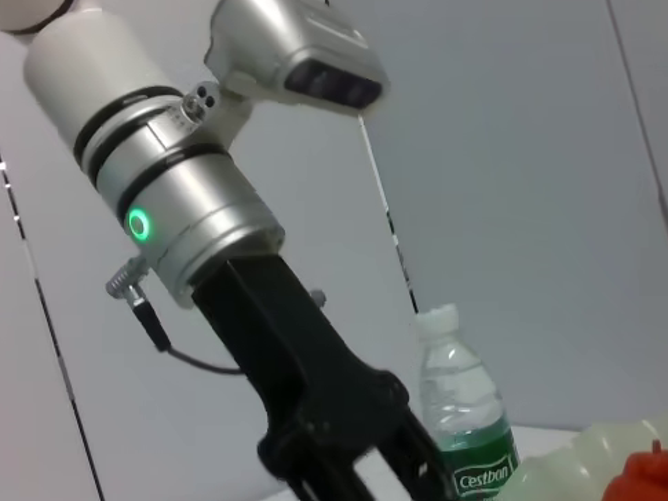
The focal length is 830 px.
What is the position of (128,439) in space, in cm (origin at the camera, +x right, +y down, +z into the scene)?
(-21.3, 19.7, 88.3)

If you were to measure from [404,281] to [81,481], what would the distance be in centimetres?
42.1

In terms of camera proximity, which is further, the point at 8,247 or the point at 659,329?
the point at 8,247

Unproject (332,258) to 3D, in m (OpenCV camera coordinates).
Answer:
(-0.002, 0.009, 0.983)

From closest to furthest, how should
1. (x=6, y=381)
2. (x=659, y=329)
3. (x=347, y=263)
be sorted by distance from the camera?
1. (x=659, y=329)
2. (x=6, y=381)
3. (x=347, y=263)

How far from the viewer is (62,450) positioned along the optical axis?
2.820 feet

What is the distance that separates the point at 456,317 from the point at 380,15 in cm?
45.8

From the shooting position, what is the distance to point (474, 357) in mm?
597

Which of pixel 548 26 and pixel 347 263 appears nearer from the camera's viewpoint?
pixel 548 26

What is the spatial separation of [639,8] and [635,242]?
0.191m

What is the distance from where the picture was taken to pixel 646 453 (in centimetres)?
49.7

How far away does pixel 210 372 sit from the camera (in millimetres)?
918

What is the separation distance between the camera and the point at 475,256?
0.891 m

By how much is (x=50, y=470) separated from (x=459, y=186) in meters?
0.508

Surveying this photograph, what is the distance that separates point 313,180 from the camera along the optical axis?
0.982m

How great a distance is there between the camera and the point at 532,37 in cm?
73.9

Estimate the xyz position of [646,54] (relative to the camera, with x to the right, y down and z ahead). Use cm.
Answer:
(24.2, -15.2, 64.1)

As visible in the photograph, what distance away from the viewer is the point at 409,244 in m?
0.996

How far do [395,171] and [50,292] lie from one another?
0.402 metres

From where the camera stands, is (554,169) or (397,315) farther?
(397,315)

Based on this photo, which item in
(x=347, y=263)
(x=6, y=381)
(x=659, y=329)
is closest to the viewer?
(x=659, y=329)

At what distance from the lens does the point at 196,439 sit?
907mm

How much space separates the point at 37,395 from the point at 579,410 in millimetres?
538
